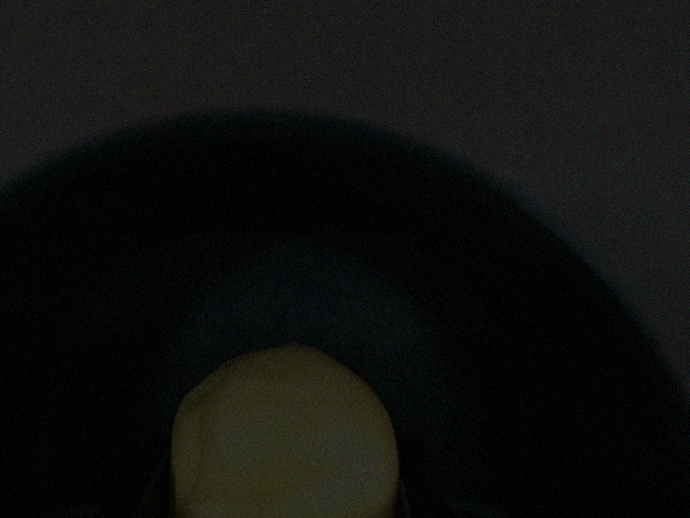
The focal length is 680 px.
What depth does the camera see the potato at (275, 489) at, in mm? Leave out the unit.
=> 133
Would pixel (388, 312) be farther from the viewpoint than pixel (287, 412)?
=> Yes
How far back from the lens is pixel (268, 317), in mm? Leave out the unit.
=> 201
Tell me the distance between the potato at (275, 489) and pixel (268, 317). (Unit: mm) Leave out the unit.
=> 74
